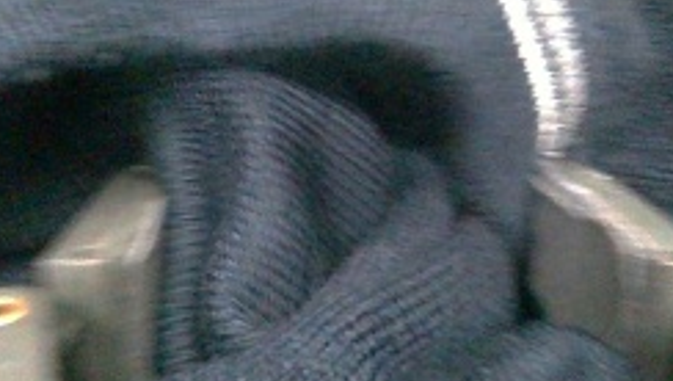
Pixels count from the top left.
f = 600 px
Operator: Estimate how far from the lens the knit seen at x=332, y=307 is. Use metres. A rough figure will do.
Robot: 0.09 m.
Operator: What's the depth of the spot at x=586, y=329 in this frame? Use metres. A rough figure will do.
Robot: 0.10 m.
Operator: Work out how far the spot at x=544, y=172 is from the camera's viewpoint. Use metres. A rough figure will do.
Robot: 0.12 m.
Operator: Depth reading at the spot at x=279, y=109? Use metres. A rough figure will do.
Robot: 0.10 m.
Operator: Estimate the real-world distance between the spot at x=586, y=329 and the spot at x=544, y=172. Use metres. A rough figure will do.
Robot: 0.04 m.
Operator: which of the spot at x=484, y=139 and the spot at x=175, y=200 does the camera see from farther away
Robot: The spot at x=484, y=139.
